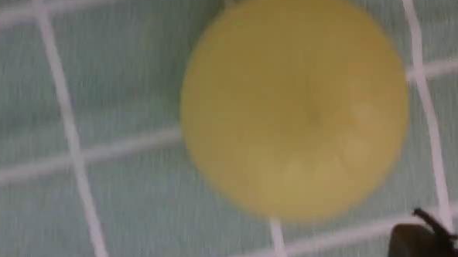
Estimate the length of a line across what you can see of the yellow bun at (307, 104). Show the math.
True size ≈ 5.3 cm
Edge pixels: (181, 104), (408, 104)
Apparent size = 408 - 181 = 227 px
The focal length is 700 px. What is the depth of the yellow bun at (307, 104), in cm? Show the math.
Distance from the camera = focal length · true size / apparent size = 700 · 5.3 / 227 = 16.3 cm
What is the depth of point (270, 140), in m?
0.155
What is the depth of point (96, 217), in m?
0.187
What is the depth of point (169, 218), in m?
0.189
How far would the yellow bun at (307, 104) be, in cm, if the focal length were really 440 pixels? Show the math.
Distance from the camera = focal length · true size / apparent size = 440 · 5.3 / 227 = 10.3 cm
